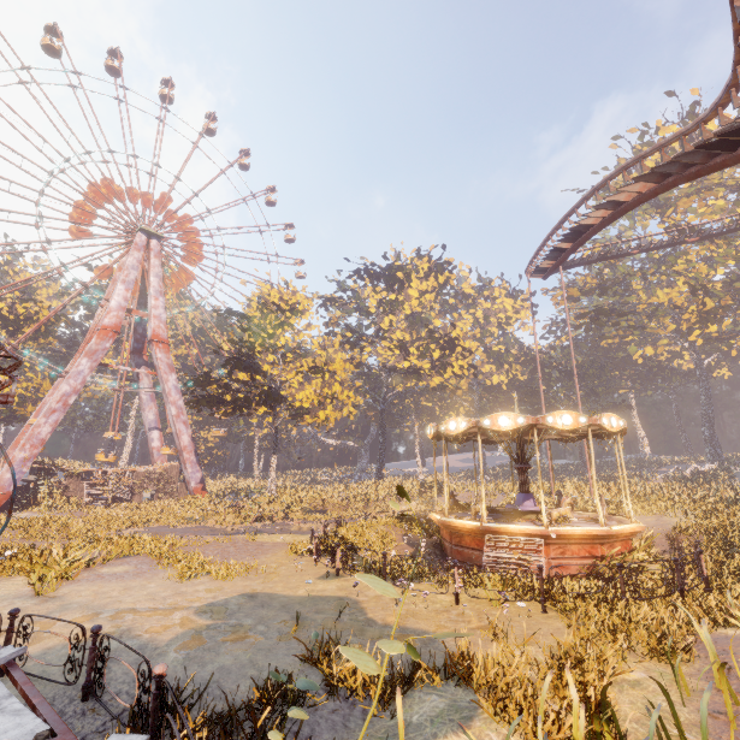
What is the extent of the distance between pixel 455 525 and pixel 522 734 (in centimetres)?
941

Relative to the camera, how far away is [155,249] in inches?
1570

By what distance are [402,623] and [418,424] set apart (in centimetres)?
6086

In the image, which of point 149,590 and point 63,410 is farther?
point 63,410

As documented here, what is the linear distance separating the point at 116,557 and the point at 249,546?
4.76 m

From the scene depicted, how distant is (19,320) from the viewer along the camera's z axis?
37.9m

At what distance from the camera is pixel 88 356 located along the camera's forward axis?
108 ft

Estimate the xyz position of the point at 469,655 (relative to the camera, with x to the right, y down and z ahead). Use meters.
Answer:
(1.58, 4.50, 6.10)

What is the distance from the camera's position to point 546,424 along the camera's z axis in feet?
43.0

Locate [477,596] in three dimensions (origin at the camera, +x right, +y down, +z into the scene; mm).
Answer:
(2824, 5947, 10168)

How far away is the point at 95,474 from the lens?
36.5 metres

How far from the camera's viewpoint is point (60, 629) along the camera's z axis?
26.4ft

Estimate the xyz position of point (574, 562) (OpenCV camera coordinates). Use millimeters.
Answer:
(6582, 6179, 12428)

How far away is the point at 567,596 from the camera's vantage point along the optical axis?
9.25 m

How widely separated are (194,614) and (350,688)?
486 centimetres

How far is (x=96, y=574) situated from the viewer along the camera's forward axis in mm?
11769

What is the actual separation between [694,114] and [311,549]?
58.9 metres

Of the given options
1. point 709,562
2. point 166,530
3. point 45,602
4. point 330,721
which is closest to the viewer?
point 330,721

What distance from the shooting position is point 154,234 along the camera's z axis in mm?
40053

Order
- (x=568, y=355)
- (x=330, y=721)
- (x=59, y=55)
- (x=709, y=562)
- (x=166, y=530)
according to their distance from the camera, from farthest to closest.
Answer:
(x=568, y=355) > (x=59, y=55) > (x=166, y=530) > (x=709, y=562) > (x=330, y=721)

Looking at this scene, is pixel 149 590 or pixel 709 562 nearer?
pixel 149 590

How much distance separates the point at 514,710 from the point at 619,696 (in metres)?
2.28

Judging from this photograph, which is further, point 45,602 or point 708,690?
point 45,602
